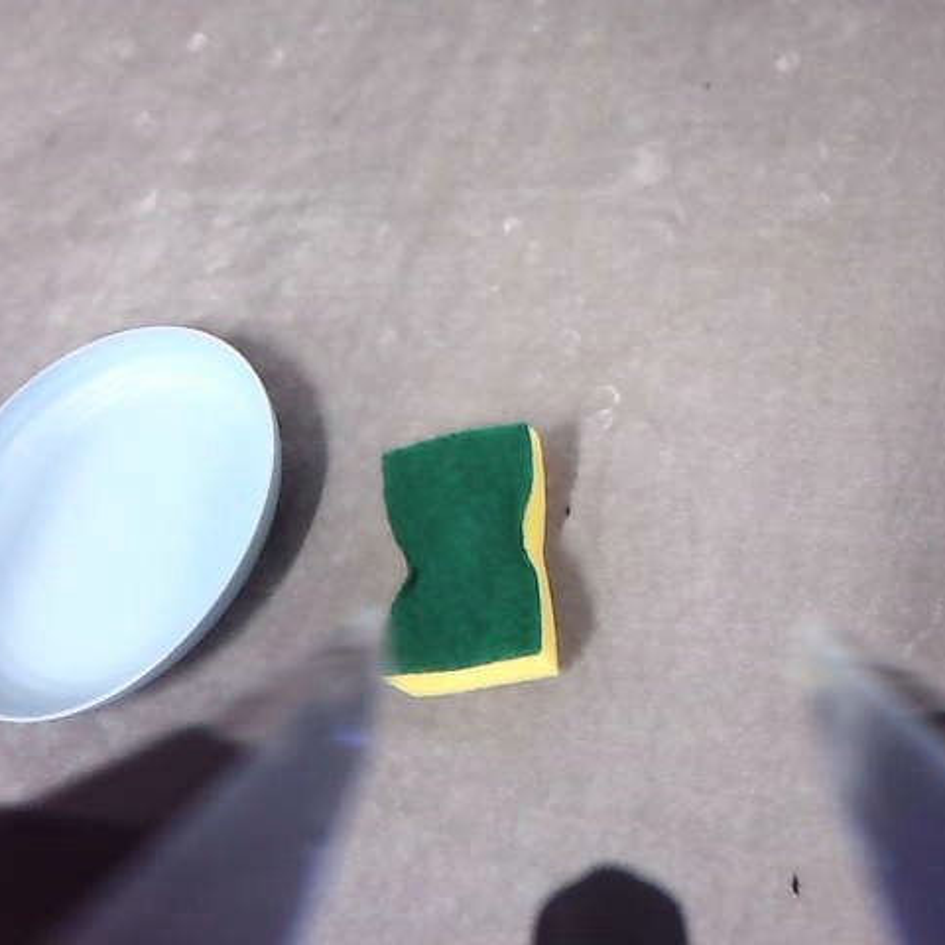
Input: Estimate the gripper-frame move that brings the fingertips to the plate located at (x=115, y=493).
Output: 0.242 meters left, 0.101 meters down, 0.301 meters forward
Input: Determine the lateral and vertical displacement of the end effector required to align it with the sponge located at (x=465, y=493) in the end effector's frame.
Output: 0.052 meters left, 0.065 meters down
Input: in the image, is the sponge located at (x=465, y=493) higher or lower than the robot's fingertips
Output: higher
